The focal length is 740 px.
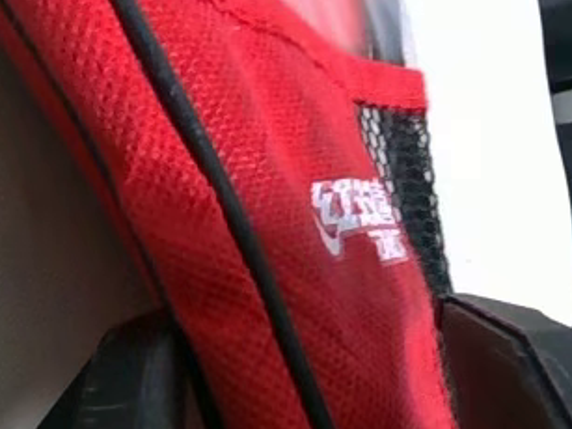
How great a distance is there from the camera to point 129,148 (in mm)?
85

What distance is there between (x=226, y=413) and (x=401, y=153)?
5.52 inches

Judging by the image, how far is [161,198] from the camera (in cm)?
8.5

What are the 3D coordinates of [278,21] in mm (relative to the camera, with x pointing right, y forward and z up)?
(-2, 133, 35)

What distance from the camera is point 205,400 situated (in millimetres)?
89

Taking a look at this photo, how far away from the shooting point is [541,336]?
8.4 cm

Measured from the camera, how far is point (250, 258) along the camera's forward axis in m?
0.085

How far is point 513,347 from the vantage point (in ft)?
0.269

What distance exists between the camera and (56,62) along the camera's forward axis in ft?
0.280

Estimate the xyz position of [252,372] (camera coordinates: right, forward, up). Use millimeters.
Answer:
(-4, 83, -18)

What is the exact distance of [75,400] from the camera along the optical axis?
79 mm

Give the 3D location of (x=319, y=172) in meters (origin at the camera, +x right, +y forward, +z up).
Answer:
(0.005, 0.125, 0.007)

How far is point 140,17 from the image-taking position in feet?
0.274
